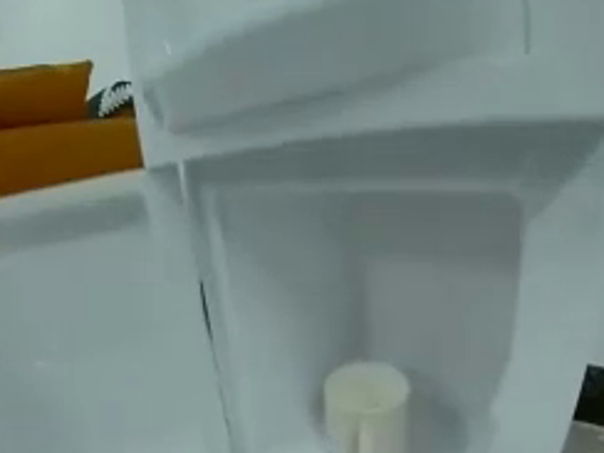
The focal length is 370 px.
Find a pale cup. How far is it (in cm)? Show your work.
Location: (370, 407)
Endpoints: (325, 415), (407, 415)
Size in pixels = 407 − 325 = 82 px
Real size ≈ 7.4 cm
Distance from the camera = focal length × real size ÷ size in pixels = 370 × 7.4 ÷ 82 = 33.4 cm
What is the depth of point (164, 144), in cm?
25.7
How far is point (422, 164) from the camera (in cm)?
17.2
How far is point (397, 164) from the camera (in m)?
0.18
